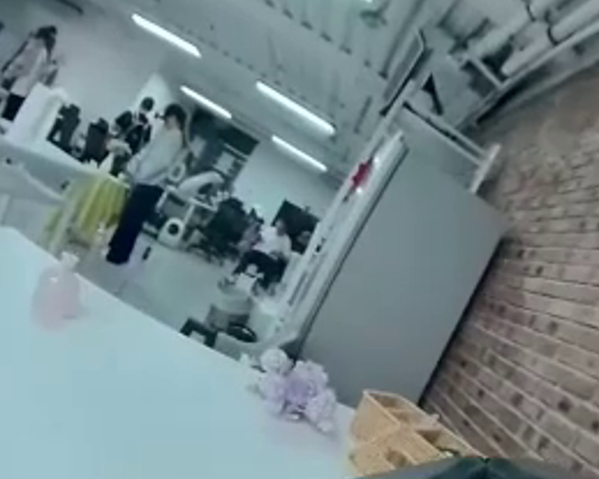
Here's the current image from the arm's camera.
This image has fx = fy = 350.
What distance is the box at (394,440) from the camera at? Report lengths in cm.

53.1 cm.

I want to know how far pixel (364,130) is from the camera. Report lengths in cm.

451.1 cm.

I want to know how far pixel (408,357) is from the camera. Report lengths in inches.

46.2 in.

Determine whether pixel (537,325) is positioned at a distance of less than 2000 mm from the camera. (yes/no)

Yes.

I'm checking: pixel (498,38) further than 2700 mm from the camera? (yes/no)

No.

